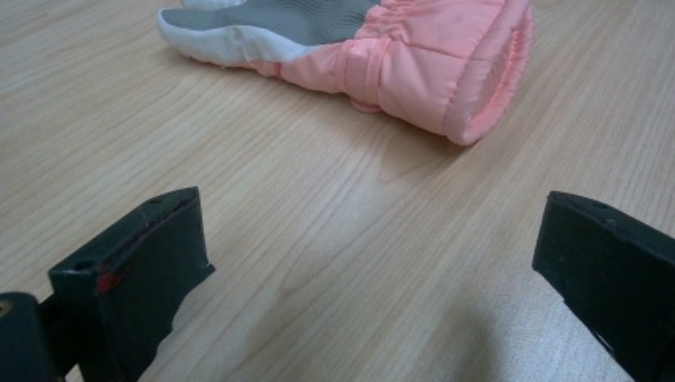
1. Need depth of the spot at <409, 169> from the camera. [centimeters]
~14.8 centimeters
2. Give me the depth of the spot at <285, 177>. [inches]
~5.9 inches
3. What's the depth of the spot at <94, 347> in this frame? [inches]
~2.3 inches
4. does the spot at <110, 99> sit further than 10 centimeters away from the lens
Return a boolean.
true
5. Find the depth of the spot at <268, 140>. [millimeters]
~163 millimeters
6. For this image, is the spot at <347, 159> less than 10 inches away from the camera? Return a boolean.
true
